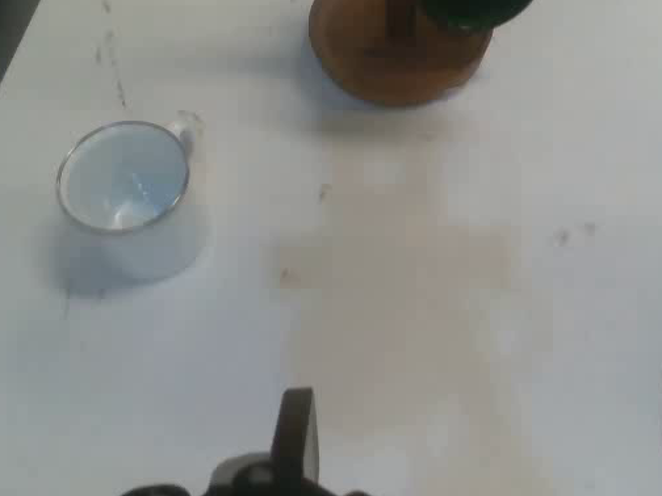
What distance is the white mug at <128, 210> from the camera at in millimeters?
Approx. 596 millimeters.
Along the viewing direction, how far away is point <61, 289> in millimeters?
Approx. 585 millimeters.
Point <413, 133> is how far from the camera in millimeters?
Approx. 625 millimeters.
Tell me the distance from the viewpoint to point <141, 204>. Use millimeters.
Approx. 602 millimeters.
